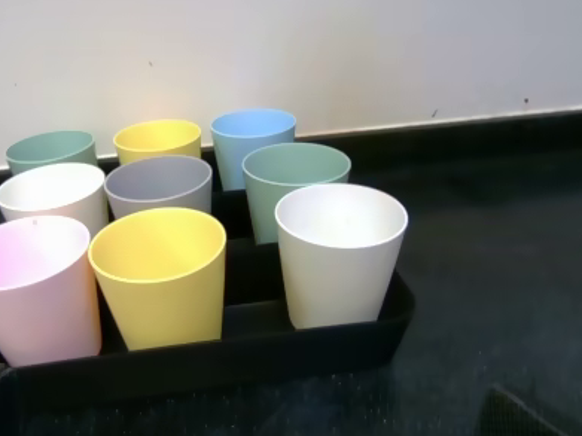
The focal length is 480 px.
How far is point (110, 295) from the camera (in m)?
0.259
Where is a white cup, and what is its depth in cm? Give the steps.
Pixel: (341, 219)
Edge pixels: (338, 184), (353, 321)
Span in the image = sqrt((353 - 338)**2 + (321 - 184)**2) = 138 px
Actual span ~ 8.8 cm
Distance = focal length * actual span / span in the image = 480 * 8.8 / 138 = 30.6 cm
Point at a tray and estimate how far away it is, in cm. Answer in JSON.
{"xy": [261, 351], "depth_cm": 27.1}
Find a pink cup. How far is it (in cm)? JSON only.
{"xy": [20, 270], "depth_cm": 29.5}
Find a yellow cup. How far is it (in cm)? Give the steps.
Pixel: (155, 252)
Edge pixels: (152, 210), (170, 344)
Span in the image = sqrt((170 - 152)**2 + (344 - 210)**2) = 135 px
Actual span ~ 8.3 cm
Distance = focal length * actual span / span in the image = 480 * 8.3 / 135 = 29.5 cm
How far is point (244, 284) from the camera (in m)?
0.343
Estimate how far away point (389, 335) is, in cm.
27.6
